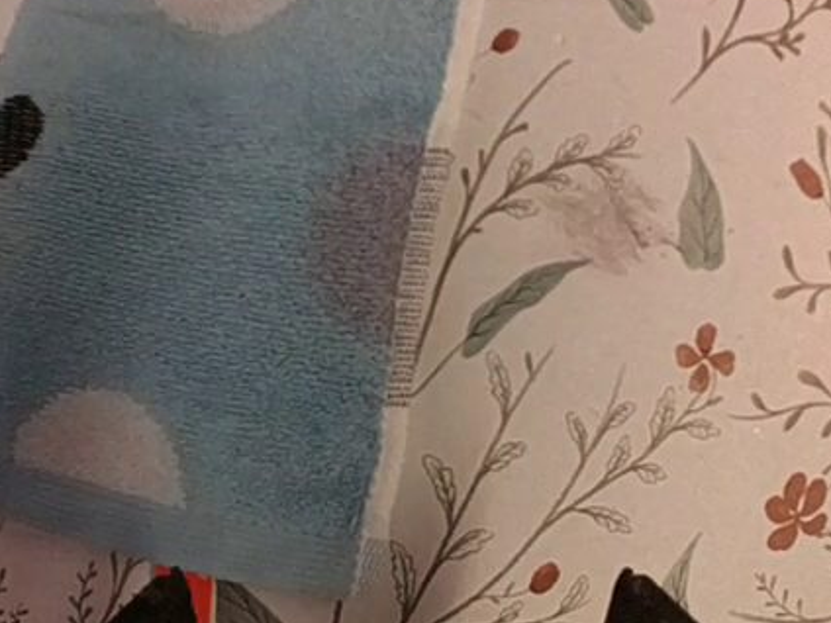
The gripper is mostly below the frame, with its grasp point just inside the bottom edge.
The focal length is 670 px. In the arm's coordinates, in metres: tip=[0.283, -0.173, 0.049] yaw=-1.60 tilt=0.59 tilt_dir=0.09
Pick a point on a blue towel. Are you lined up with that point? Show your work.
Blue towel: pixel (159, 377)
Where the gripper would land: (420, 534)
Gap right in the image ≈ -0.059 m
Gap up in the image ≈ 0.035 m
Image right, in the arm's axes = (cos(yaw), sin(yaw)) = (cos(-1.60), sin(-1.60)) = (-0.029, -1.000)
Image up, in the arm's axes = (-sin(yaw), cos(yaw)) = (1.000, -0.029)
Move = gap right × image right + gap up × image up = -0.059 × (-0.029, -1.000) + 0.035 × (1.000, -0.029) = (0.037, 0.058) m
New position = tip + move = (0.283, -0.173) + (0.037, 0.058) = (0.320, -0.115) m
Distance to move = √(0.037² + 0.058²) = 0.069 m
Lined up (within 0.02 m)? 0.069 ≥ 0.02, so no
